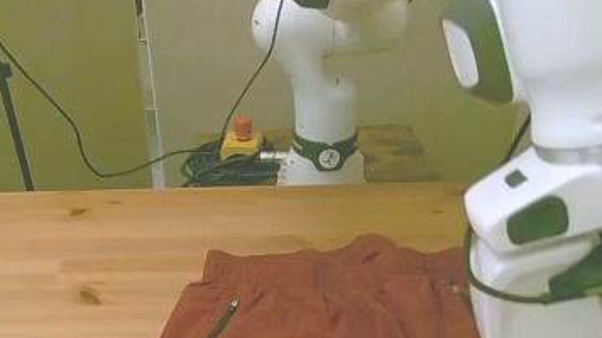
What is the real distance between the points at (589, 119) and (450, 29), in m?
0.116
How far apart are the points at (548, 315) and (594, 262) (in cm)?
3.8
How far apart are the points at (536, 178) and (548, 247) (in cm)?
3.8
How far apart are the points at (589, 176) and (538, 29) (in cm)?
7.7
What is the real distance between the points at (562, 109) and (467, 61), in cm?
8.0
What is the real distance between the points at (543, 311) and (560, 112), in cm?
11.5
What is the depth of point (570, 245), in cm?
35.6
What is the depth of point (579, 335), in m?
0.384
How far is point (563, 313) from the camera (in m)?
0.380
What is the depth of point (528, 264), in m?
0.374
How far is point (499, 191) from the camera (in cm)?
36.9
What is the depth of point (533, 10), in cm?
32.4
